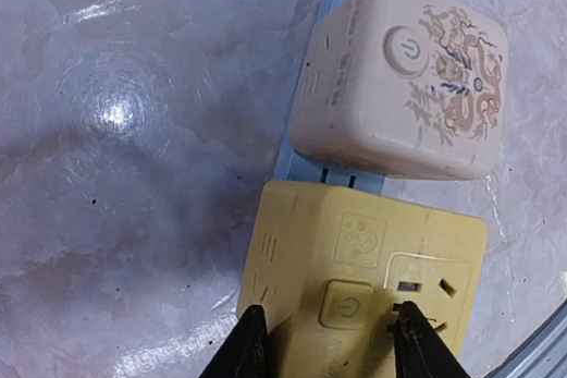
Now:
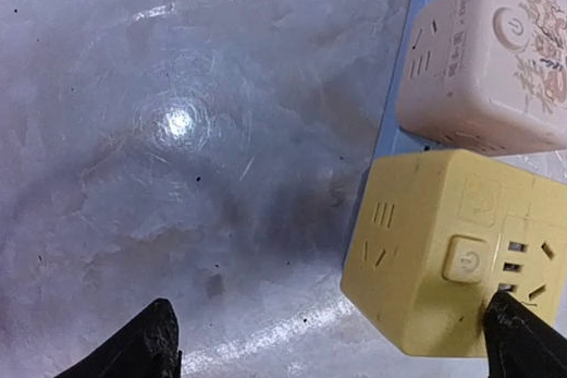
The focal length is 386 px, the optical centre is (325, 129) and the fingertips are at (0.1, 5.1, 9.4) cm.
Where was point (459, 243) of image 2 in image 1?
[336, 288]
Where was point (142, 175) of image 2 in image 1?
[39, 198]
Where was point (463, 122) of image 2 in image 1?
[349, 154]
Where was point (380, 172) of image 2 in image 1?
[267, 200]
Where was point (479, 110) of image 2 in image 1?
[361, 145]
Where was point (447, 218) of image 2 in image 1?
[322, 261]
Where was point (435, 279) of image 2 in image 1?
[313, 324]
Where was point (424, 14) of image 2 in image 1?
[321, 27]
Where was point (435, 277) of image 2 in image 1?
[312, 322]
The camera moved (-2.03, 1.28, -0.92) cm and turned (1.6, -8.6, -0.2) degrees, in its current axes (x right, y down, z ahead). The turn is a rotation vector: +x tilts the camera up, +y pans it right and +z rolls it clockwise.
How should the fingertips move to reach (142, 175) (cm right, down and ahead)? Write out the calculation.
Match in image 1: (39, 198)
Lens distortion: too large to triangulate
Estimated depth ≈ 15.9 cm
Right of the camera ≈ -8.2 cm
Down from the camera ≈ 2.1 cm
Offset = (right, down, depth) − fingertips = (-8.2, 2.1, 15.9) − (0.1, 5.1, 9.4) = (-8.3, -3.0, 6.5) cm
Is that point where the fingertips would close? no
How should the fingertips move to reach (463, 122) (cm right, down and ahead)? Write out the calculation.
Match in image 1: (349, 154)
Lens distortion: too large to triangulate
Estimated depth ≈ 11.9 cm
Right of the camera ≈ 4.5 cm
Down from the camera ≈ -0.2 cm
Offset = (right, down, depth) − fingertips = (4.5, -0.2, 11.9) − (0.1, 5.1, 9.4) = (4.4, -5.3, 2.5) cm
Is that point where the fingertips would close? no
